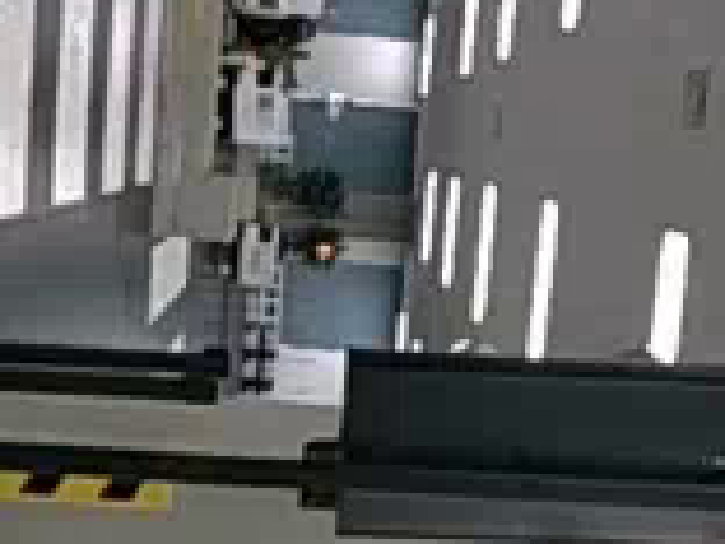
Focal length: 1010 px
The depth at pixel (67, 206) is 4.47 metres.
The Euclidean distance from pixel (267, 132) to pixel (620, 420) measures 8.29 metres.
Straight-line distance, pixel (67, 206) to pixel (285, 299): 6.79 metres.
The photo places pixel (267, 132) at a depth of 9.79 metres.
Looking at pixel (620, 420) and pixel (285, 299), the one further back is pixel (285, 299).
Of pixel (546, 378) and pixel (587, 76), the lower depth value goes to pixel (546, 378).
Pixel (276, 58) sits 9.98 metres from the camera.
